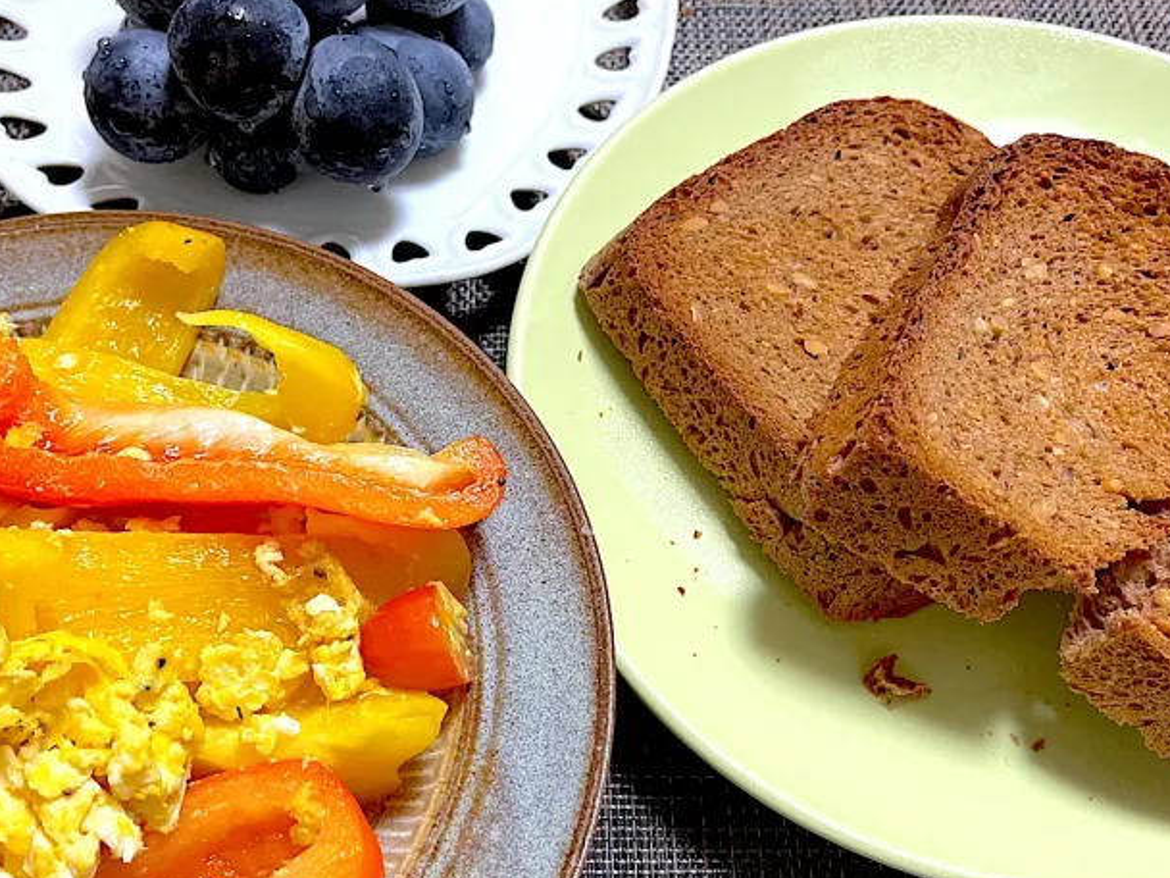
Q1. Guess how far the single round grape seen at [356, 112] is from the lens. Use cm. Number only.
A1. 33

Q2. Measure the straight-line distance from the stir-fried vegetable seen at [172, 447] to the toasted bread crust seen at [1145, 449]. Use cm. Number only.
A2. 18

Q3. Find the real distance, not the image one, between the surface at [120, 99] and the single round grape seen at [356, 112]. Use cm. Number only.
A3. 5

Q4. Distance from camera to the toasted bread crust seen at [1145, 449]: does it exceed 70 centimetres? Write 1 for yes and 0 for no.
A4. 0

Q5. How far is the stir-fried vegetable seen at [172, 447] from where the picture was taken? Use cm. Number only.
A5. 27

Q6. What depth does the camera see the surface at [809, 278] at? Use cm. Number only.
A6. 35

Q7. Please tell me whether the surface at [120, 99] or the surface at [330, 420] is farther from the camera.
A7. surface at [120, 99]

